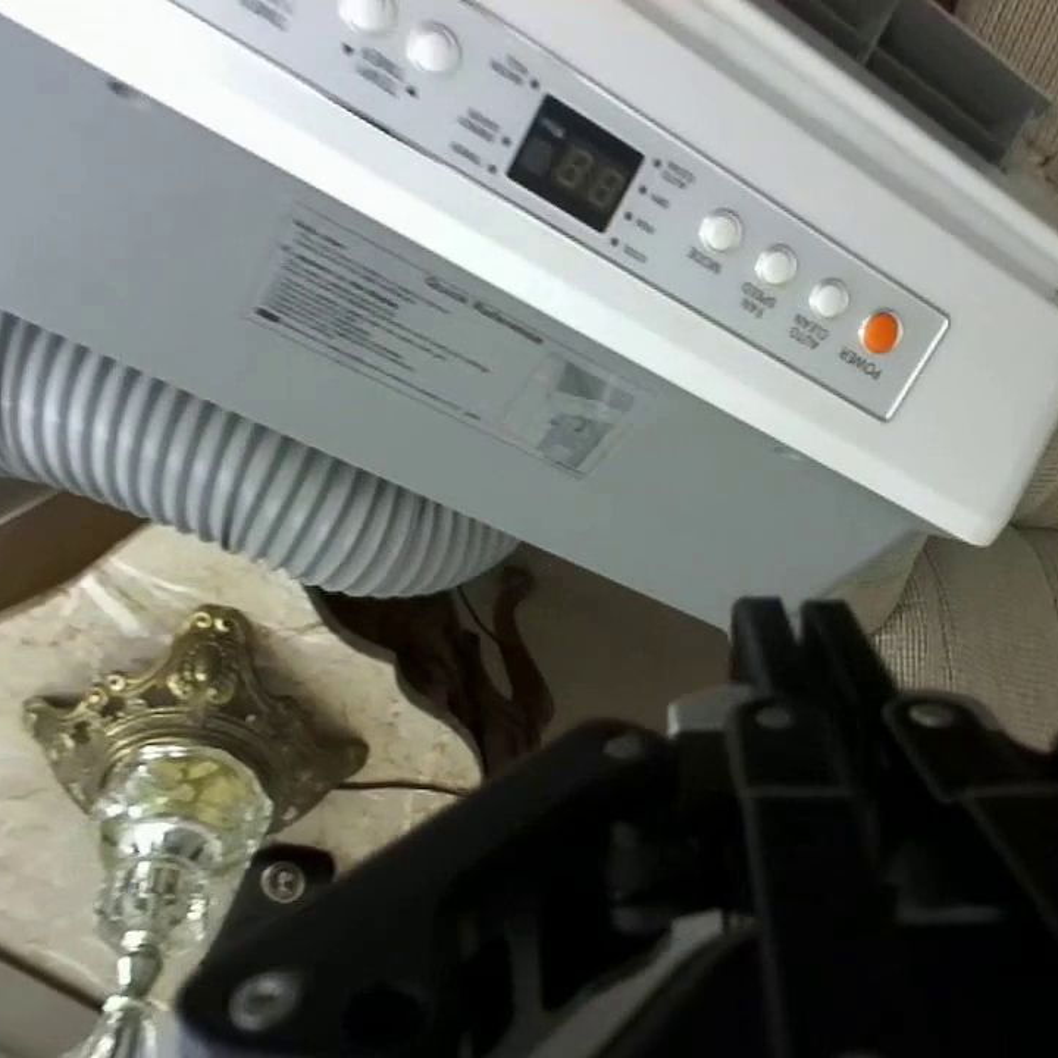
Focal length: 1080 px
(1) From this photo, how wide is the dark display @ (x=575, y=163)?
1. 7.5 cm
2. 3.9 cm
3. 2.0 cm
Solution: 2
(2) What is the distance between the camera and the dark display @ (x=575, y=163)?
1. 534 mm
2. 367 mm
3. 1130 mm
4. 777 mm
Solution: 2
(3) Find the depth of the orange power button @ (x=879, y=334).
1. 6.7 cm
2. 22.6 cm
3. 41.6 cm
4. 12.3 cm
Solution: 3
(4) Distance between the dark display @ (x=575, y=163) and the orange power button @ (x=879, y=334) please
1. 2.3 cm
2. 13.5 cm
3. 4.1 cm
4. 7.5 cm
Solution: 2
